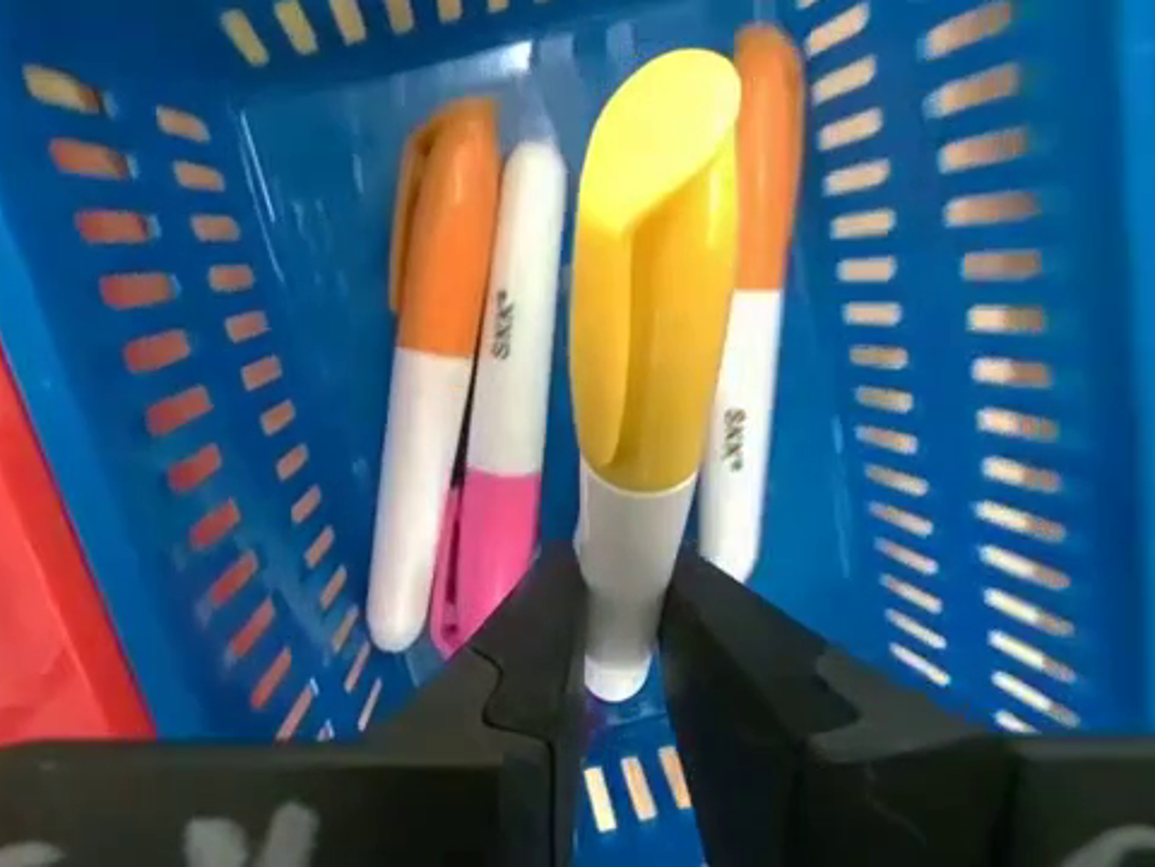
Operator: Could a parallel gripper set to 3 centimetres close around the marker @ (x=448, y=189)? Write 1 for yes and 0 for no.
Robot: 1
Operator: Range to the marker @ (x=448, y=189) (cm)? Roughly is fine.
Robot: Looks like 12 centimetres.
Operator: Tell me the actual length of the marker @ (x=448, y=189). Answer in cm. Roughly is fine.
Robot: About 9 centimetres, I think.
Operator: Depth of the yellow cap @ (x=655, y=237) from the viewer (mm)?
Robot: The depth is 60 millimetres.
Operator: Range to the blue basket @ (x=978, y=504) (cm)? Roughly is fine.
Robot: Somewhere near 11 centimetres.
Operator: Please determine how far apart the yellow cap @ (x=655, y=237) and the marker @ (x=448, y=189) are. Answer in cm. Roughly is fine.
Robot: They're about 6 centimetres apart.
